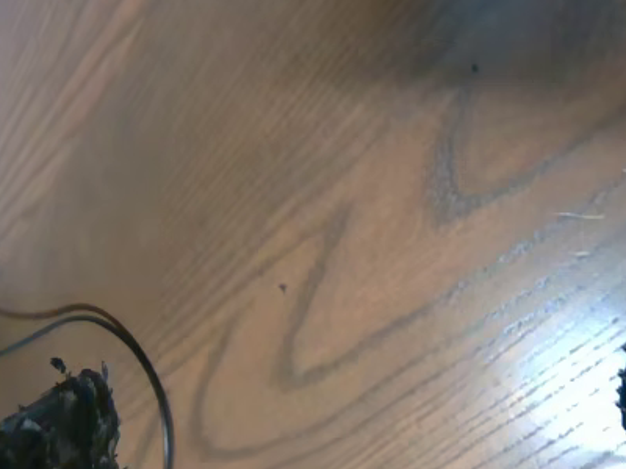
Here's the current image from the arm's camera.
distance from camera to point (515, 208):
0.212 m
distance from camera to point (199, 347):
0.334 m
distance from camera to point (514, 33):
0.202 m
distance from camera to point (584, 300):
0.203 m
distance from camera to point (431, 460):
0.254 m
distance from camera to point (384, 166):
0.244 m
